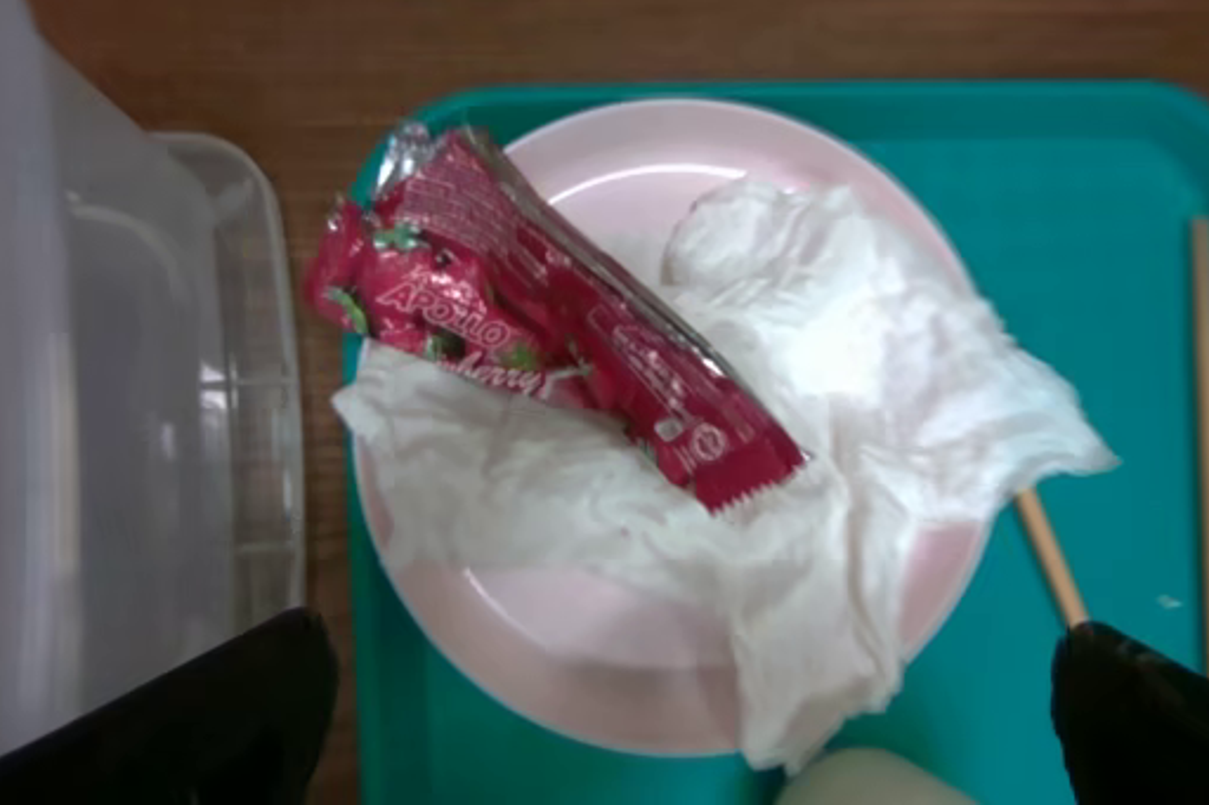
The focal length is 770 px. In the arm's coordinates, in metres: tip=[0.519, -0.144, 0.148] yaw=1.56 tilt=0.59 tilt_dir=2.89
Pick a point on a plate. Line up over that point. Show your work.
Plate: at (605, 659)
Where the gripper would land: (627, 554)
Error right in the picture ≈ -0.005 m
Error up in the picture ≈ -0.033 m
Picture right, in the arm's axes = (cos(yaw), sin(yaw)) = (cos(1.56), sin(1.56)) = (0.011, 1.000)
Picture up, in the arm's axes = (-sin(yaw), cos(yaw)) = (-1.000, 0.011)
Move = error right × picture right + error up × picture up = -0.005 × (0.011, 1.000) + (-0.033) × (-1.000, 0.011) = (0.033, -0.005) m
Target = tip + move = (0.519, -0.144) + (0.033, -0.005) = (0.552, -0.149) m
Length of the move = √(0.033² + (-0.005)²) = 0.033 m
Lined up before the move (within 0.02 m)? 0.033 ≥ 0.02, so no
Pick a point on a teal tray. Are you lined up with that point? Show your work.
Teal tray: at (1061, 171)
Where the gripper would land: (627, 554)
Error right in the picture ≈ 0.146 m
Error up in the picture ≈ 0.125 m
Picture right, in the arm's axes = (cos(yaw), sin(yaw)) = (cos(1.56), sin(1.56)) = (0.011, 1.000)
Picture up, in the arm's axes = (-sin(yaw), cos(yaw)) = (-1.000, 0.011)
Move = error right × picture right + error up × picture up = 0.146 × (0.011, 1.000) + 0.125 × (-1.000, 0.011) = (-0.123, 0.147) m
Target = tip + move = (0.519, -0.144) + (-0.123, 0.147) = (0.396, 0.003) m
Length of the move = √((-0.123)² + 0.147²) = 0.192 m
Lined up (within 0.02 m)? 0.192 ≥ 0.02, so no
